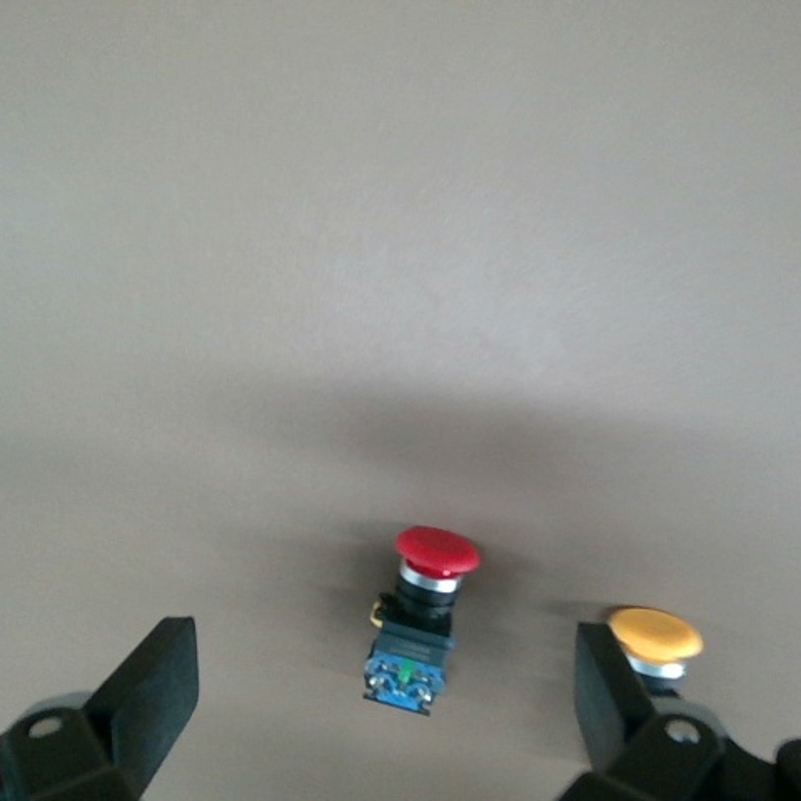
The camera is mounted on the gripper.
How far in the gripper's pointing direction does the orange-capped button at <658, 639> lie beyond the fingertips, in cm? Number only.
11.5

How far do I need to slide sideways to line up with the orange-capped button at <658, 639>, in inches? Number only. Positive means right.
+4.4

